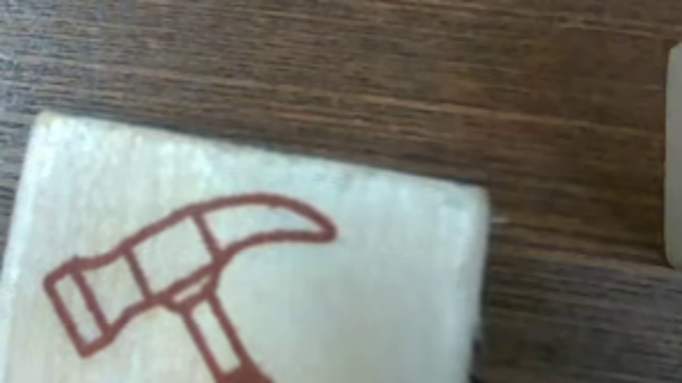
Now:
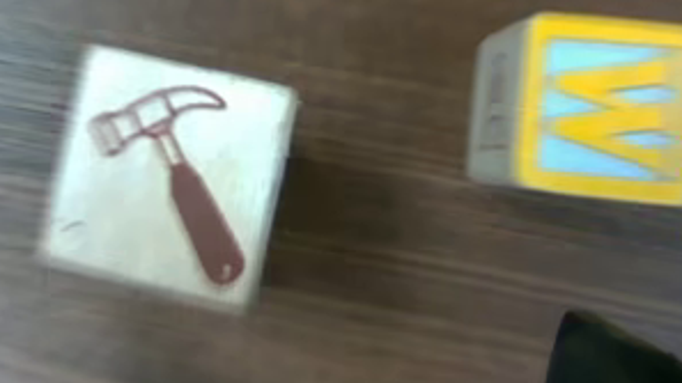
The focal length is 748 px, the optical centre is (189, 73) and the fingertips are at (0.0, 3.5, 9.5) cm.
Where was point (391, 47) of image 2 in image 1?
[526, 62]
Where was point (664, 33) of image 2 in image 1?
out of view
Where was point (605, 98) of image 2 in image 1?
out of view
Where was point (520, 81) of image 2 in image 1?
out of view
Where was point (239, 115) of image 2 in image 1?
[369, 255]
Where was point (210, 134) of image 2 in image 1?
[298, 290]
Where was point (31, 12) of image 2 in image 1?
out of view
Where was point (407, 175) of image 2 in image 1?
[566, 261]
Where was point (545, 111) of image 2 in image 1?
out of view
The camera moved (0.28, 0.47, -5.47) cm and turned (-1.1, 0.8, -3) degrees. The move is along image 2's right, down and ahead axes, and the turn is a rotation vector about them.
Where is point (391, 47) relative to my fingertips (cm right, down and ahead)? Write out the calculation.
Match in image 1: (526, 62)
Lens distortion: small
Without the rotation = (526, 62) rotated by (1.1, -0.8, 3) degrees = (514, 65)
Disparity in x = 514 − 391 = 123 px
Pixels from centre = 514 − 189 = 325 px
Depth = (focal length × move right − pixels from centre × move ahead) ÷ disparity = (748 × 0.28 − 325 × (-5.47)) ÷ 123 = (209.44 − (-1777.75)) ÷ 123 = 1987.19 ÷ 123 = 16.2 cm
Right of the camera = (x − centre x) × depth ÷ focal length = (391 − 189) × 16.2 ÷ 748 = 4.4 cm
Down from the camera = (y − centre y) × depth ÷ focal length = (47 − 73) × 16.2 ÷ 748 = -0.6 cm
From the fingertips = (right, down, depth) − fingertips = (4.4, -0.6, 16.2) − (0.0, 3.5, 9.5) = (4.4, -4.1, 6.7) cm
Is that point where the fingertips would close? no
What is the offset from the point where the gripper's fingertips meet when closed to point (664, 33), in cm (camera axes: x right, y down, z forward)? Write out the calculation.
Match in image 1: out of view, so can't triangulate
Estimated depth ≈ 12.5 cm
Right of the camera = (x − centre x) × depth ÷ focal length = (664 − 189) × 12.5 ÷ 748 = 7.9 cm
Down from the camera = (y − centre y) × depth ÷ focal length = (33 − 73) × 12.5 ÷ 748 = -0.7 cm
From the fingertips = (right, down, depth) − fingertips = (7.9, -0.7, 12.5) − (0.0, 3.5, 9.5) = (7.9, -4.2, 3.0) cm
Is that point where the fingertips would close? no
